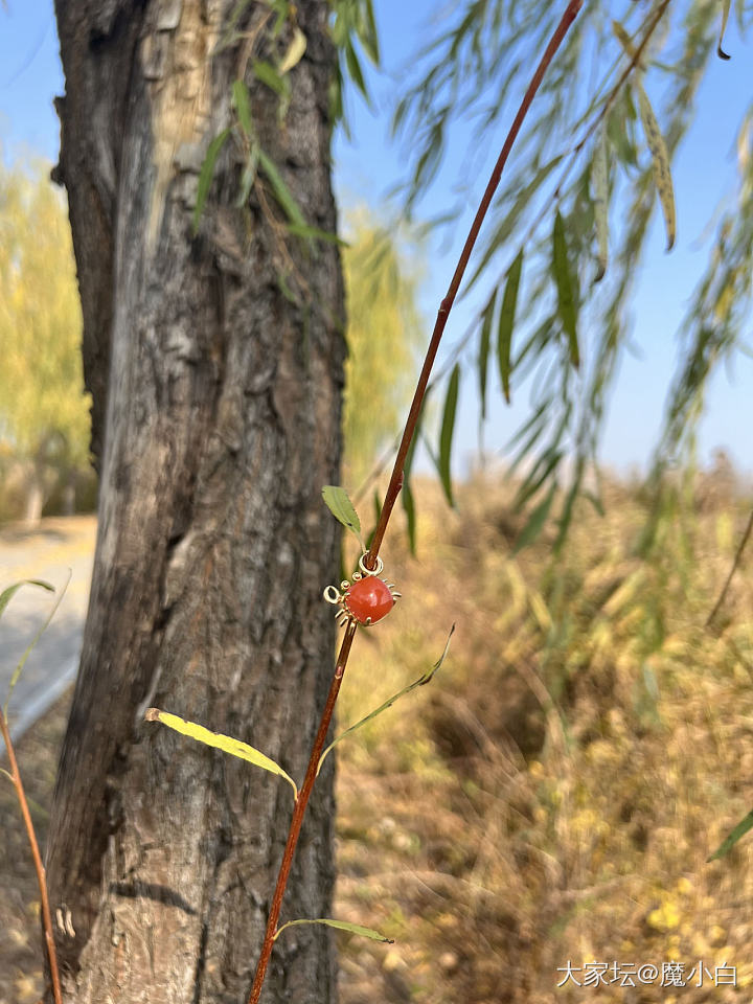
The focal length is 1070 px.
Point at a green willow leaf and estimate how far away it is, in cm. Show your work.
Location: (659, 162)
Edge pixels: (638, 81), (671, 248)
Size in pixels = √((671 − 638)² + (248 − 81)²) = 170 px
Real size ≈ 6.4 cm
Distance = focal length × real size / size in pixels = 1070 × 6.4 / 170 = 40.3 cm
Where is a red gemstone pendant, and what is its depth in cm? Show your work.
Location: (363, 596)
Edge pixels: (335, 613), (390, 584)
Size in pixels = √((390 − 335)² + (613 − 584)²) = 62 px
Real size ≈ 1.7 cm
Distance = focal length × real size / size in pixels = 1070 × 1.7 / 62 = 29.3 cm
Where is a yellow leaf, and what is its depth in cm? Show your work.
Location: (219, 743)
Edge pixels: (147, 709), (297, 789)
Size in pixels = √((297 − 147)² + (789 − 709)²) = 170 px
Real size ≈ 5.3 cm
Distance = focal length × real size / size in pixels = 1070 × 5.3 / 170 = 33.4 cm
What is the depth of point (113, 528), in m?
0.57
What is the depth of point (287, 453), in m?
0.58
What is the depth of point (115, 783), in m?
0.53
